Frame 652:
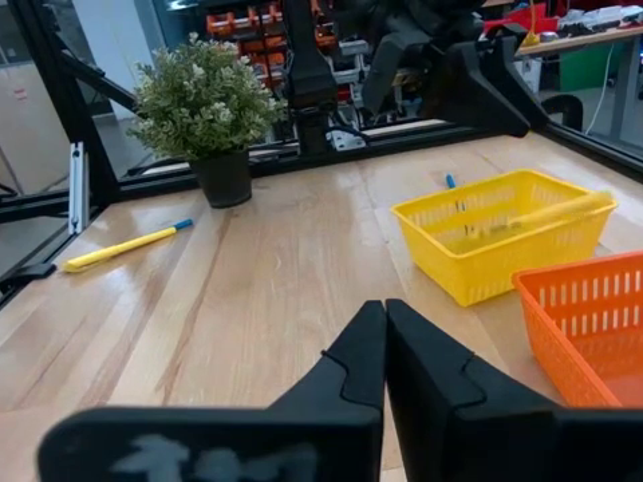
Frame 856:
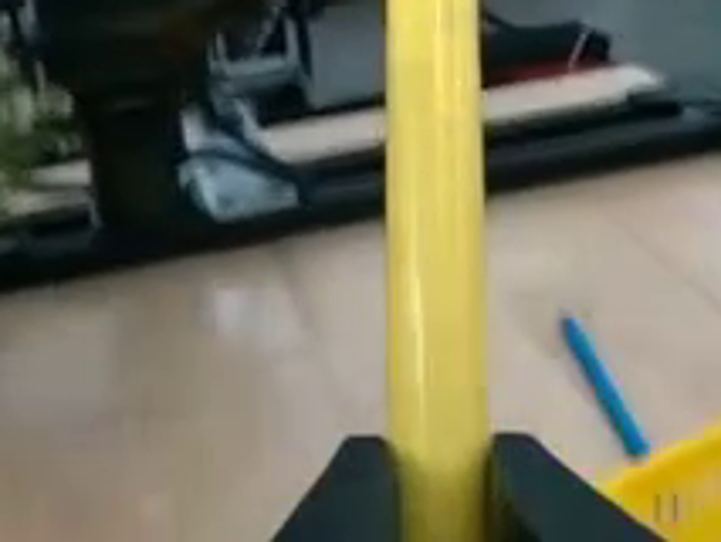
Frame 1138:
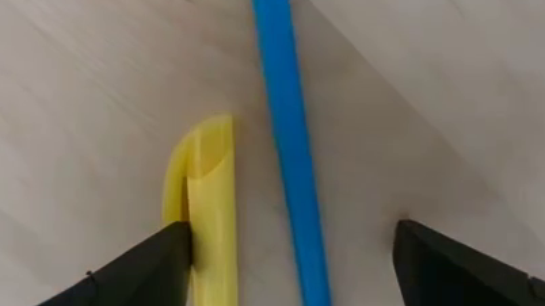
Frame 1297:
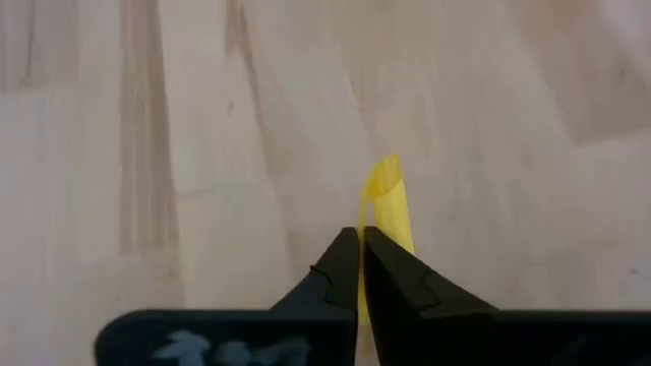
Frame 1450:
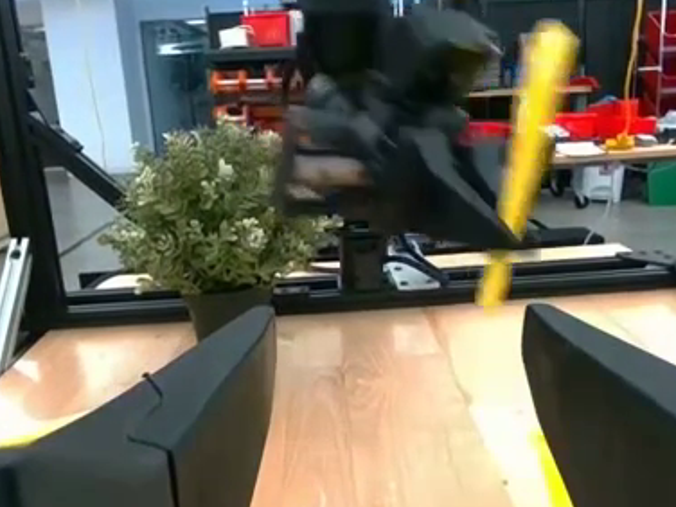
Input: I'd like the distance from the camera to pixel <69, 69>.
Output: Estimated at 4806 mm.
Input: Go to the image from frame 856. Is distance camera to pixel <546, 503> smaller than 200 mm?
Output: Yes.
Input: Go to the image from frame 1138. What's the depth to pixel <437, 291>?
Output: It's 85 mm away.
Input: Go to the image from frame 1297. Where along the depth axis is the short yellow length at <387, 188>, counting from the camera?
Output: Maybe 152 mm.
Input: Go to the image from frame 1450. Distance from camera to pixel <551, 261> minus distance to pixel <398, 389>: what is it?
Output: The gap is 238 mm.
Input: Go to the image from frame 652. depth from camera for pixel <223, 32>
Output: I'd say 2287 mm.
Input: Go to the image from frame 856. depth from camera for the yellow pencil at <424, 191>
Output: Roughly 103 mm from the viewpoint.
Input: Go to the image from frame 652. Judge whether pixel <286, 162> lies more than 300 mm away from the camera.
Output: Yes.
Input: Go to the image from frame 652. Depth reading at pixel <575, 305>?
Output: That's 273 mm.
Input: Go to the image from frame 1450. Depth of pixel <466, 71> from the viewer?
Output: It's about 327 mm away.
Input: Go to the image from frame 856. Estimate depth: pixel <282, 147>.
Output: About 728 mm.
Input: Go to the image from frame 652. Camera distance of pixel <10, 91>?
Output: I'd say 3475 mm.
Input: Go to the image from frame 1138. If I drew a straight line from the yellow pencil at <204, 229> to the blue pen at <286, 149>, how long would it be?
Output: Around 28 mm, point to point.
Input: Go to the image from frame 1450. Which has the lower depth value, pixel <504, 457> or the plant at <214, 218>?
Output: Going with pixel <504, 457>.
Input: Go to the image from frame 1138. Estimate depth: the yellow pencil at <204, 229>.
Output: It's 104 mm away.
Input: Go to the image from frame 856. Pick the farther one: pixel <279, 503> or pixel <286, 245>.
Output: Pixel <286, 245>, by depth.
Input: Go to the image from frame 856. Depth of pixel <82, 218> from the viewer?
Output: Pixel <82, 218> sits about 620 mm away.
